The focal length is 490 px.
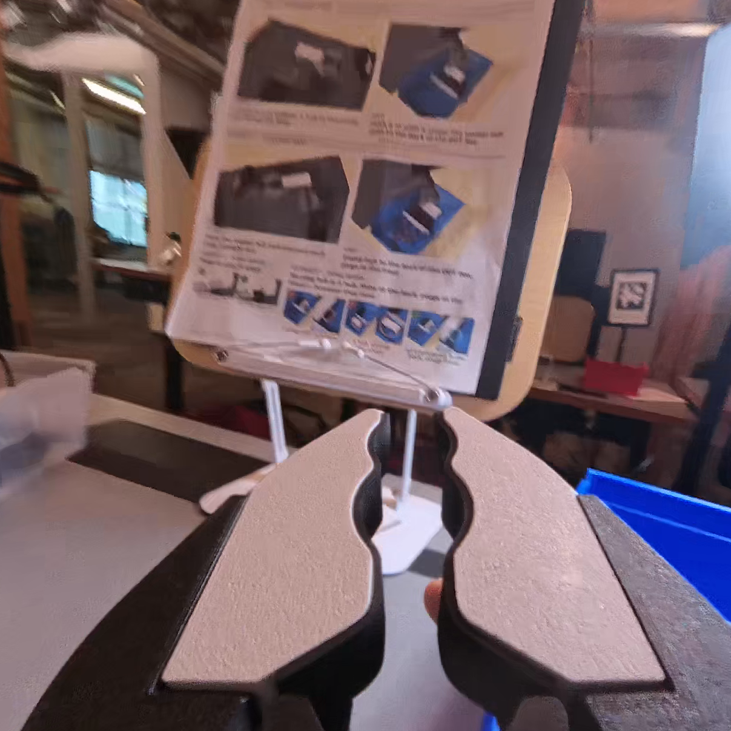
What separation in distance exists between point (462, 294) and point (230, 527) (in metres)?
0.360

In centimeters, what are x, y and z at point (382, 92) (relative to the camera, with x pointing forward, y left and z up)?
(47.1, -1.9, 22.7)

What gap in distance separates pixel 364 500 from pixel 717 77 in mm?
406

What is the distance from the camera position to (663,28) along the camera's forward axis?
362.1 centimetres

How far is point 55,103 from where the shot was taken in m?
5.834

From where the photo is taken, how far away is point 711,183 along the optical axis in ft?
1.345

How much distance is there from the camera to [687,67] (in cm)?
505.3

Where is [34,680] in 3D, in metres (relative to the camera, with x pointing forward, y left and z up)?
(0.270, 0.187, -0.182)

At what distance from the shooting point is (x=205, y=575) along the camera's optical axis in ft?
0.250

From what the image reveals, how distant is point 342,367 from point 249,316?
0.098 meters

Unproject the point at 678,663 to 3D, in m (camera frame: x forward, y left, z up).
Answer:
(0.055, -0.042, -0.040)

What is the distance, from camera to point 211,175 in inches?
19.68

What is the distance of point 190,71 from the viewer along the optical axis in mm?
5073

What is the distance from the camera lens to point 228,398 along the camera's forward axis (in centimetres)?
353.1

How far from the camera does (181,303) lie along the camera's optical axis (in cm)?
47.8
